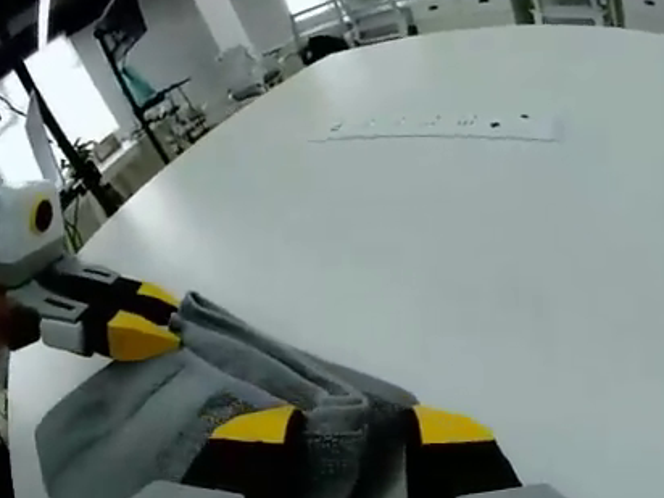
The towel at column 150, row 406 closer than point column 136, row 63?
yep
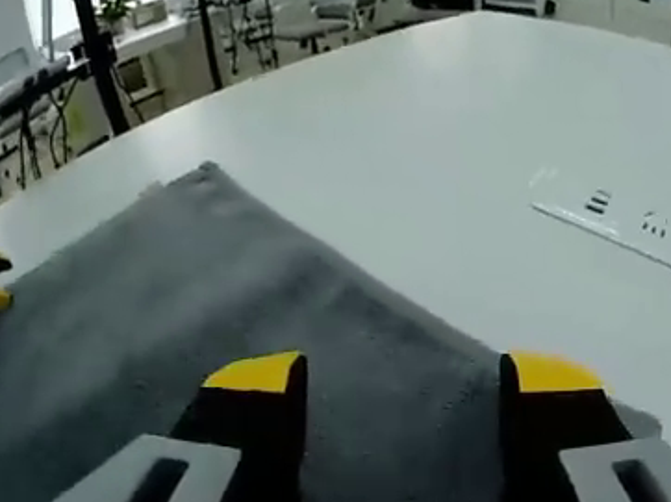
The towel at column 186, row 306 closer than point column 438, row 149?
yep
